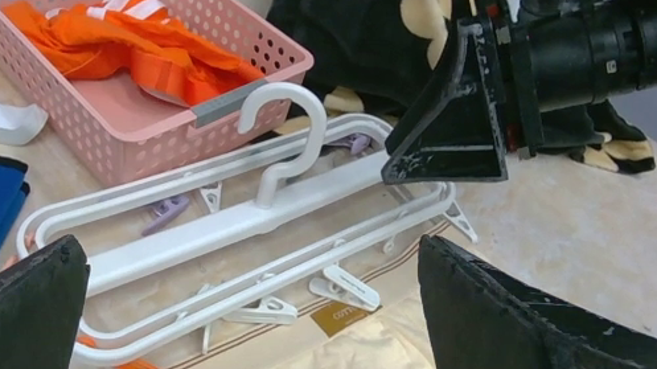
Prompt: Suppose each object is pasted where the other one was. Is the small purple plastic clip located at column 169, row 208 now to the right or left of the white clip located at column 275, row 311?
Response: right

Prompt: If the small purple plastic clip located at column 169, row 208 and the white clip located at column 275, row 311 were packed into a tray keeping their left-to-right order from the photo, which end would the white clip located at column 275, row 311 go in, left or right?
Response: right

